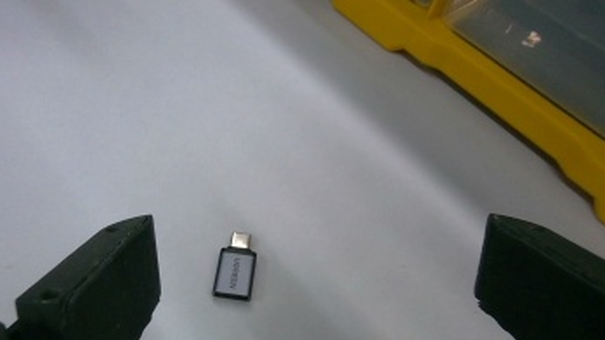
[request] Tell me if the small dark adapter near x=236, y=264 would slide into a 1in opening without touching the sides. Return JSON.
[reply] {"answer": true}
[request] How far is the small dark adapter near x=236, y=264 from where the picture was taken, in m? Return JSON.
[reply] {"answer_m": 0.146}
